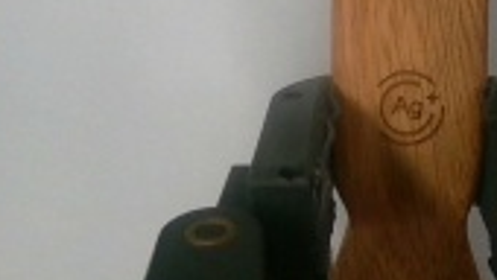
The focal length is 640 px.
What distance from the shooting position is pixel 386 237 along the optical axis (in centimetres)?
9.0

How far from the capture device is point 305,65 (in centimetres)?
14.5

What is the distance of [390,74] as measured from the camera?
0.086m

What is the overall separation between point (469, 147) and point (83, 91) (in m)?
0.101

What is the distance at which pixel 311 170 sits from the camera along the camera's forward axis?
0.246 ft

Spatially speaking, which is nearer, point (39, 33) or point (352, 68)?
point (352, 68)

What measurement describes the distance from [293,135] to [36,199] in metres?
0.092

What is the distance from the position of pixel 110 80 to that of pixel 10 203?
0.036m

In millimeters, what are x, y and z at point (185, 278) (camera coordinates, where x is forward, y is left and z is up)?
(65, 6, -14)

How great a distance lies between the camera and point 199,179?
0.147 meters

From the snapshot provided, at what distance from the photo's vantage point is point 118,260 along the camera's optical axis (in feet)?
0.488

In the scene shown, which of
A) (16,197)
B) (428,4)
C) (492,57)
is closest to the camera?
(428,4)

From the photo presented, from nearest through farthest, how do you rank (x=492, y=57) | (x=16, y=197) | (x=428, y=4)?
1. (x=428, y=4)
2. (x=492, y=57)
3. (x=16, y=197)

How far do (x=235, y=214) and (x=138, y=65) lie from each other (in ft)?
0.290

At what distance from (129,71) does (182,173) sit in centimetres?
2.8

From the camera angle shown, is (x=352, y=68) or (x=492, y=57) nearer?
(x=352, y=68)

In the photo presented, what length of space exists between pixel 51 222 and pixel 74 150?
0.68 inches

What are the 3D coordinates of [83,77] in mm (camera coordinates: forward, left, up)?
(158, 38, 15)

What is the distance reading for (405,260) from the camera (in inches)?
3.53

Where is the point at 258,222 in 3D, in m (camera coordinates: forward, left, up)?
(0.073, -0.001, -0.009)

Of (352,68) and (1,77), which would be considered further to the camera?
(1,77)

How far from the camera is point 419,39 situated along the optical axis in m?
0.084

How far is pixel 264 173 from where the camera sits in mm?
76
